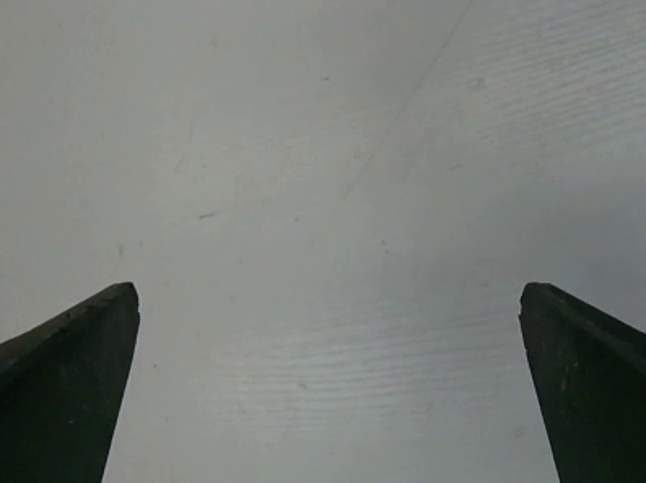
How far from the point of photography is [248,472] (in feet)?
1.12

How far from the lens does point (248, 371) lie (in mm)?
332

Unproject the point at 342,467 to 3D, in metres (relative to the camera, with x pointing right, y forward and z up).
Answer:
(0.010, 0.316, -0.109)

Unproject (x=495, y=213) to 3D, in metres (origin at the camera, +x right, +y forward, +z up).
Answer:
(0.072, 0.266, 0.012)

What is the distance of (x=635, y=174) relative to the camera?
24.0 centimetres

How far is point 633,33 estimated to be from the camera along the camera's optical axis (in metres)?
0.23

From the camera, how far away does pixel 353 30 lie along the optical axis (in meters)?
0.28

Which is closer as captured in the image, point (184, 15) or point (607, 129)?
point (607, 129)

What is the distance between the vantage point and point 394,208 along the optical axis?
0.934 feet

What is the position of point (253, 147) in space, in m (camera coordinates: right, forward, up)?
(-0.034, 0.311, 0.046)

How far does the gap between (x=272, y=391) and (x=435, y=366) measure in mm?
87

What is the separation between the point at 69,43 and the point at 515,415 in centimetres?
30.1

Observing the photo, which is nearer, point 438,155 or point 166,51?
point 438,155

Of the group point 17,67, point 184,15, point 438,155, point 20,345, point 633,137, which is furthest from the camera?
point 17,67

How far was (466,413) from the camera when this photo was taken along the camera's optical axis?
284 mm

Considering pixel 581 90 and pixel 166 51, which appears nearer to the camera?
pixel 581 90

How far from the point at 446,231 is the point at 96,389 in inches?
7.11

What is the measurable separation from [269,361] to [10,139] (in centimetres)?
21.1

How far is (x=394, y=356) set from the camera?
295 mm

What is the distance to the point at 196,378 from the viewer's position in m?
0.35

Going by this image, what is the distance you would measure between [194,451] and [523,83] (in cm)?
25.4

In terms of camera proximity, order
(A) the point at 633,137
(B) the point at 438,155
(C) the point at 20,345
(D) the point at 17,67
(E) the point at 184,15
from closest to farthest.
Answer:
(C) the point at 20,345, (A) the point at 633,137, (B) the point at 438,155, (E) the point at 184,15, (D) the point at 17,67

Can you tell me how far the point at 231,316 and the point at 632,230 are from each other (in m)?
0.19
